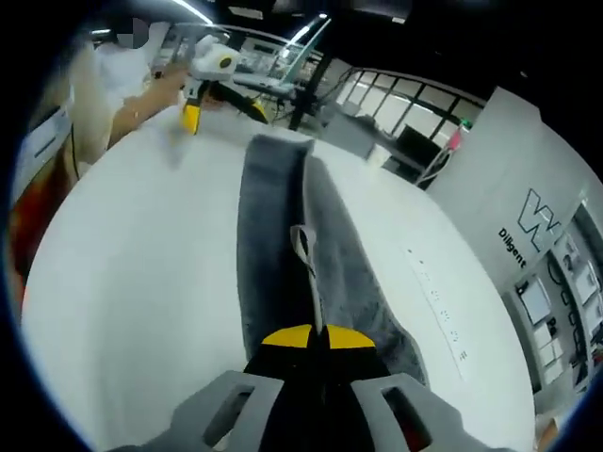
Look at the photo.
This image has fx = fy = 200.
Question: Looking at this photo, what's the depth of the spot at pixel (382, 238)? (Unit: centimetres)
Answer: approximately 34.7 cm

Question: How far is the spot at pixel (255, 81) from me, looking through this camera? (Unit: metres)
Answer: approximately 0.404 m

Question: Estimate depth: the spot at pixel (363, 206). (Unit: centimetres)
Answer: approximately 40.2 cm

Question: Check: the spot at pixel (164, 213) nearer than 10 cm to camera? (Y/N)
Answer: N

